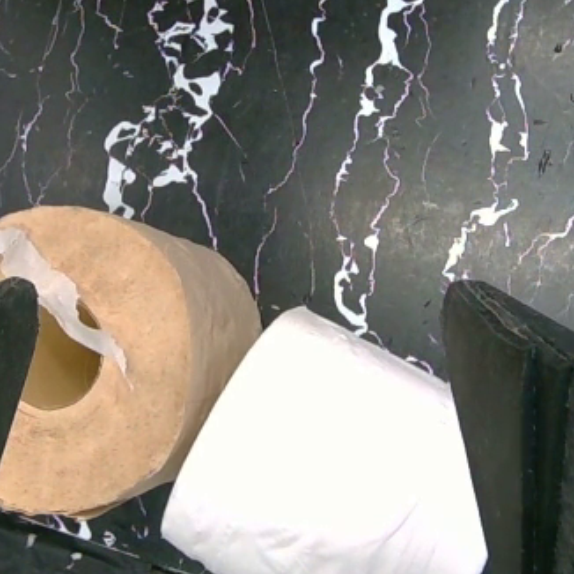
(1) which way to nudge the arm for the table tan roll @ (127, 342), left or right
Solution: left
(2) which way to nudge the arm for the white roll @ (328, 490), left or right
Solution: right
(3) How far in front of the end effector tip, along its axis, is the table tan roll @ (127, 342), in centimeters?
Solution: 3.9
